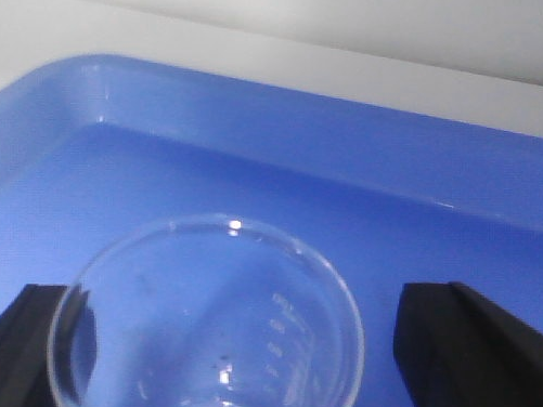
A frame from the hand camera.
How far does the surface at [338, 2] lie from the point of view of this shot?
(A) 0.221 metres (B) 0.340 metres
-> B
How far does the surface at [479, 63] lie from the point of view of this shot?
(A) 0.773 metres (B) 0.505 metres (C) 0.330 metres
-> C
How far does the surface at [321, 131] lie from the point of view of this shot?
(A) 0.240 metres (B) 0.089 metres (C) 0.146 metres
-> A
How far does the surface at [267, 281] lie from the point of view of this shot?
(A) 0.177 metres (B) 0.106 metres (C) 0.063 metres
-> A
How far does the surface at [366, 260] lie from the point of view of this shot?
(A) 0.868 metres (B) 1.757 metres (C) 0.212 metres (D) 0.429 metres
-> C
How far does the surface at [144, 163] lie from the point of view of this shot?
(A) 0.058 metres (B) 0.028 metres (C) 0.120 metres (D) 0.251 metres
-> D
